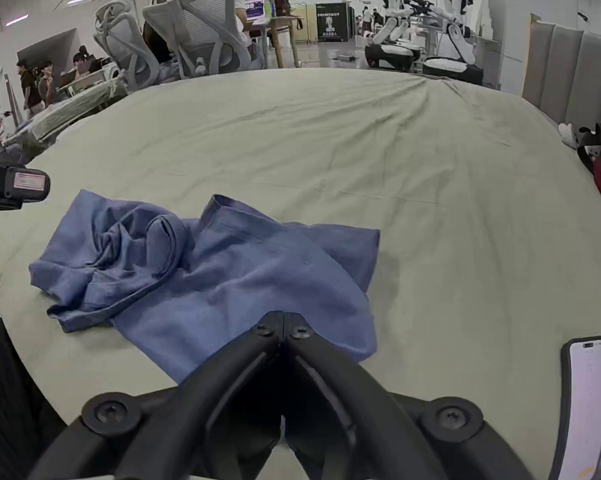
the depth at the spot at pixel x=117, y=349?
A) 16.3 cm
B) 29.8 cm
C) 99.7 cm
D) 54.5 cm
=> A)
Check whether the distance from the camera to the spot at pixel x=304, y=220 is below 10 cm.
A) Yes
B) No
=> B)
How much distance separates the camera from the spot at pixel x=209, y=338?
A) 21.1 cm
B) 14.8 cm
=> B)
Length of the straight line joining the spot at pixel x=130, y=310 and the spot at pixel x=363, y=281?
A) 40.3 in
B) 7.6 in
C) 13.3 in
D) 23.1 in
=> B)
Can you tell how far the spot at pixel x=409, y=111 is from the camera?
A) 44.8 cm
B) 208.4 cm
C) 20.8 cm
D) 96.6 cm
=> A)
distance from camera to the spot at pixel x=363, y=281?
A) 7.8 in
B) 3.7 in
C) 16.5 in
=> A)
